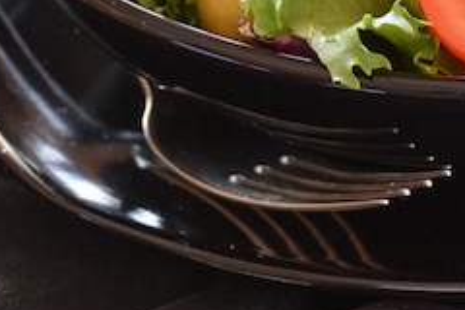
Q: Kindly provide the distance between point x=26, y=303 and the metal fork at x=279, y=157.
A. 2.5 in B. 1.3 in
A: A. 2.5 in
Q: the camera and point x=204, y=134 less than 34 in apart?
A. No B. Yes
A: B. Yes
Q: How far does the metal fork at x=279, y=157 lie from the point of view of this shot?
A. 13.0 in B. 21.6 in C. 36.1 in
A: B. 21.6 in
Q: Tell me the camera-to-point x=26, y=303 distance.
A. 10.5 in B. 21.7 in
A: B. 21.7 in
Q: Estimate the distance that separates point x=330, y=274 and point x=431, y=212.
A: 1.2 in
